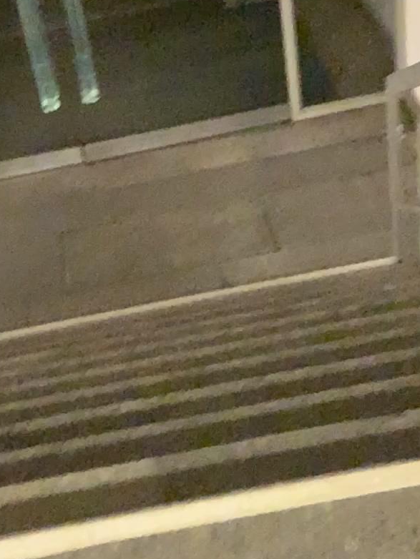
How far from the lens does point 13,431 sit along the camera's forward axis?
285 cm

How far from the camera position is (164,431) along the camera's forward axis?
8.36 feet

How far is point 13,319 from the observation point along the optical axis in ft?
15.9

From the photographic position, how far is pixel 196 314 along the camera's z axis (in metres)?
4.25

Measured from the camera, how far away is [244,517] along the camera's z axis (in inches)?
73.5

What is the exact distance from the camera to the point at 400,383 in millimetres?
2547

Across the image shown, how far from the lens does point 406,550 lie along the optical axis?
1.78m

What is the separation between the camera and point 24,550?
187 cm
